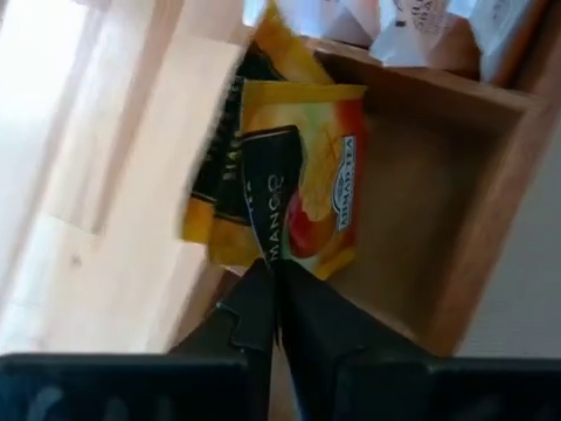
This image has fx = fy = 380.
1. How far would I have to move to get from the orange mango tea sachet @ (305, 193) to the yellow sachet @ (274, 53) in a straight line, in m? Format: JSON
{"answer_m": 0.036}
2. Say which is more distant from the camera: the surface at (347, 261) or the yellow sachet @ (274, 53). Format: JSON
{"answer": "surface at (347, 261)"}
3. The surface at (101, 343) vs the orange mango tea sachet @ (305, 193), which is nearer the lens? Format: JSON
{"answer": "orange mango tea sachet @ (305, 193)"}
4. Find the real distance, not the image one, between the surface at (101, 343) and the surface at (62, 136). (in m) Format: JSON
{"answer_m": 0.110}
